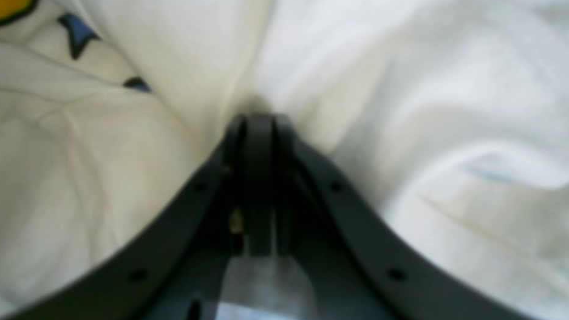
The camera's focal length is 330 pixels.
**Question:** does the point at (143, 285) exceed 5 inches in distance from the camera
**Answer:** no

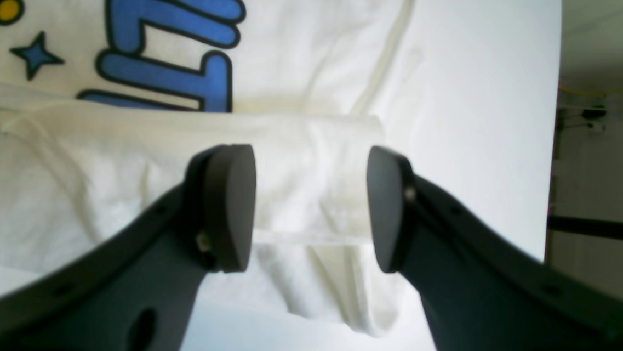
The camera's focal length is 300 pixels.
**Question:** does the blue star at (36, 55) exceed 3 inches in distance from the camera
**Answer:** yes

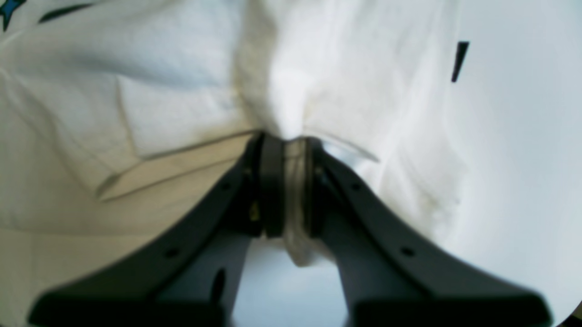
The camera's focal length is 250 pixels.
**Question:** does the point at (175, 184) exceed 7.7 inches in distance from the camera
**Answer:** no

